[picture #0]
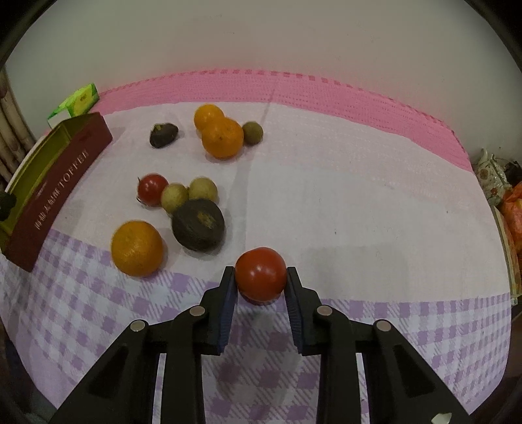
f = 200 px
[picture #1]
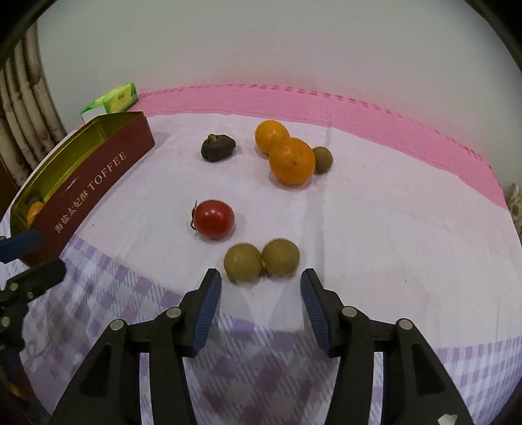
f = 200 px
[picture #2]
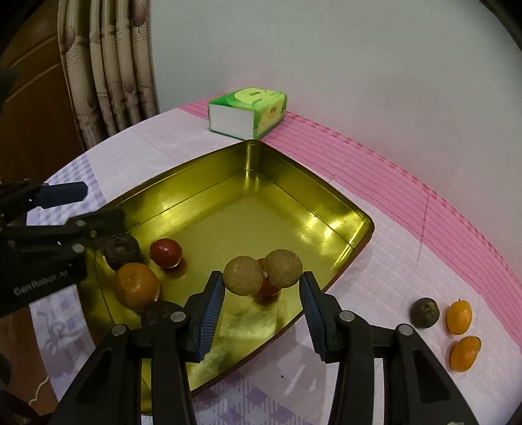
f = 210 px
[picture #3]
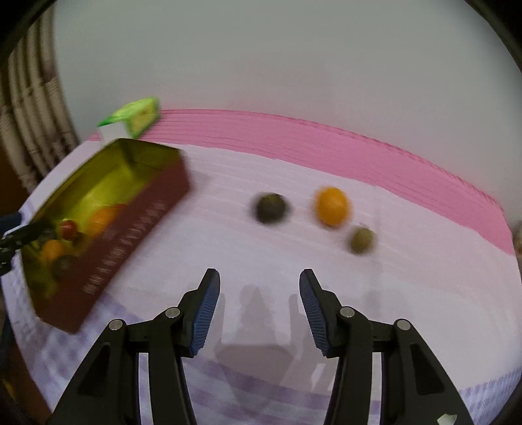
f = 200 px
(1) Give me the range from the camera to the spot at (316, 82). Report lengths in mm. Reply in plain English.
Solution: Along the camera's viewing axis, the spot at (316, 82) is 294 mm out.
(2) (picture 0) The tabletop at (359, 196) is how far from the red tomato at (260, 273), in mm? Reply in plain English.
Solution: Measured point to point, the red tomato at (260, 273) and the tabletop at (359, 196) are 126 mm apart.
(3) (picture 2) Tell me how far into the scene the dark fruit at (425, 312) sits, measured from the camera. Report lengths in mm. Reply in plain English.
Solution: Seen from the camera, the dark fruit at (425, 312) lies at a depth of 136 mm.
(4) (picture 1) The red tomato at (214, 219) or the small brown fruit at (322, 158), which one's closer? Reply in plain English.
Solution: Looking at the small brown fruit at (322, 158) and the red tomato at (214, 219), what sits nearer the lens is the red tomato.
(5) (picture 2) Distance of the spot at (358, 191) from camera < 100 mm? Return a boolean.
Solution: false
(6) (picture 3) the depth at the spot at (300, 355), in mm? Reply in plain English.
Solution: The spot at (300, 355) appears at a camera distance of 124 mm.
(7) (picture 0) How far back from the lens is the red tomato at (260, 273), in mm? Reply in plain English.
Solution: The z-distance from the camera to the red tomato at (260, 273) is 105 mm.
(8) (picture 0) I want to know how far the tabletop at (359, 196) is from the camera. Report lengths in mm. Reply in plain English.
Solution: From the lens, the tabletop at (359, 196) is about 173 mm away.
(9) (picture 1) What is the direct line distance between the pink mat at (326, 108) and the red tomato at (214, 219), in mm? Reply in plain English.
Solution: The pink mat at (326, 108) and the red tomato at (214, 219) are 276 mm apart.
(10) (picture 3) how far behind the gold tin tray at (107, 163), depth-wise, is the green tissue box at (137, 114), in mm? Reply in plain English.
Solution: The distance from the camera to the green tissue box at (137, 114) exceeds that to the gold tin tray at (107, 163) by 68 mm.
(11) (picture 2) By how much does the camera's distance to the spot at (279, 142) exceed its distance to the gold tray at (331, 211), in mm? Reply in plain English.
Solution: The spot at (279, 142) sits deeper in the scene than the gold tray at (331, 211), by 138 mm.
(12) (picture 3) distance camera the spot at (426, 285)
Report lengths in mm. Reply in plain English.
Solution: The distance between the lens and the spot at (426, 285) is 151 mm.
